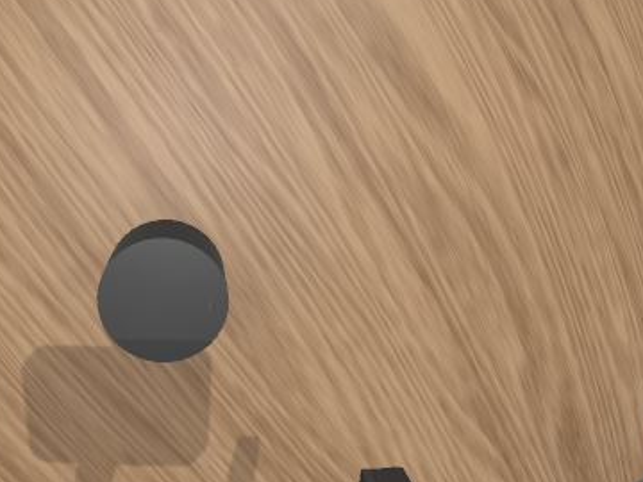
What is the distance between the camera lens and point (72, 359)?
209 mm

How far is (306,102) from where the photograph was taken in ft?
0.670

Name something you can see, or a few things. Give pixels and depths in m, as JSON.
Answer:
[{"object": "cap", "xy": [163, 291], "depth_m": 0.182}]

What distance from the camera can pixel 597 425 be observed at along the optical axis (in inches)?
10.79

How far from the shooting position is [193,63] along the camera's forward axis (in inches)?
7.59

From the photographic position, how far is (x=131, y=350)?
0.185 meters

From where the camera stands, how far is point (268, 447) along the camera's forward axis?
9.30 inches

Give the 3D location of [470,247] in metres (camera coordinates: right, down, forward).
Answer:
(0.060, 0.002, 0.232)

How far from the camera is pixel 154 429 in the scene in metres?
0.224

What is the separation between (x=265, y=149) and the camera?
20.5 centimetres
